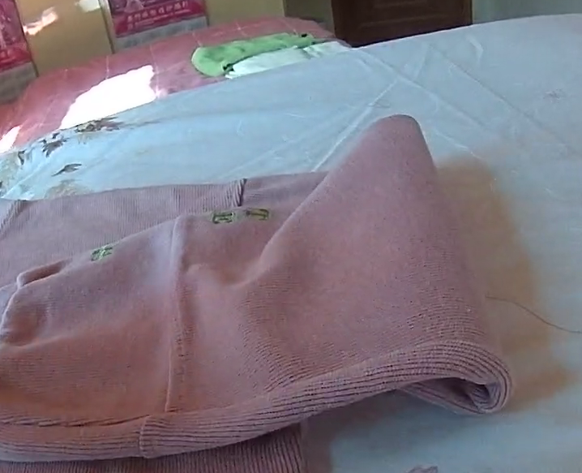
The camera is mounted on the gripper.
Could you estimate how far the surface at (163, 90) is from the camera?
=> 144.2 centimeters
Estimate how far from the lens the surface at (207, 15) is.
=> 251.5 centimeters
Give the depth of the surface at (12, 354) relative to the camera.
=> 24.0 centimeters
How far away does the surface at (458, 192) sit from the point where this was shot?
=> 32.8 centimeters
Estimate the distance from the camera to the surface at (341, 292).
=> 22.3 centimeters
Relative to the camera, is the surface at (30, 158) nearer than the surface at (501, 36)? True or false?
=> true
